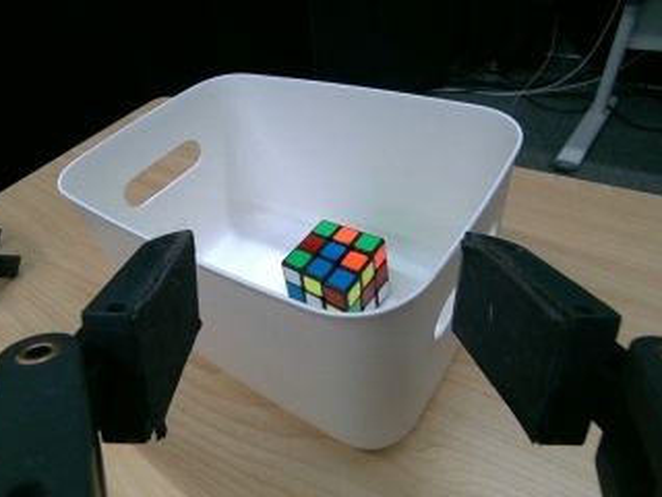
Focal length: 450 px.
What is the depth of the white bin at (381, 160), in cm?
32.5
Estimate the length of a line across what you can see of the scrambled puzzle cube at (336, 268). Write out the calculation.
Real size ≈ 7.9 cm
Edge pixels: (291, 254), (388, 284)
Size in pixels = √((388 - 291)² + (284 - 254)²) = 102 px
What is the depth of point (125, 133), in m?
0.34
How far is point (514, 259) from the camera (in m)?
0.09
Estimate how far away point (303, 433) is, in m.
0.30
